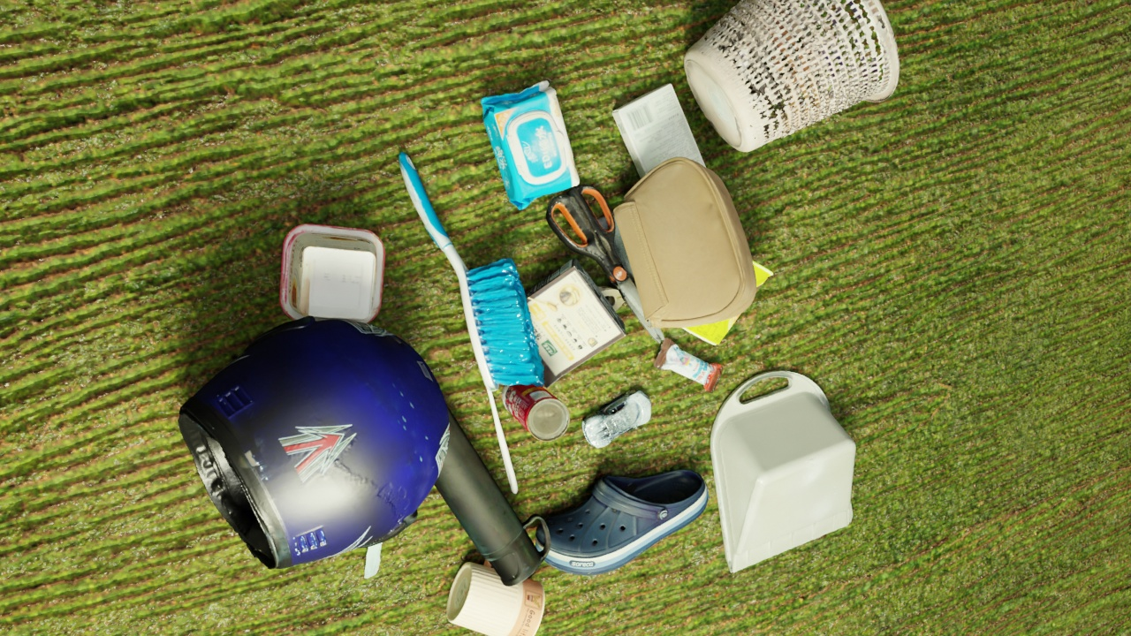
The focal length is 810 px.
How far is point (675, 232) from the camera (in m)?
0.953
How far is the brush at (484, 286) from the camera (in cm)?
97.7
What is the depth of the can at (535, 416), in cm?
101.2
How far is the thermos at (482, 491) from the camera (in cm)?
102.3
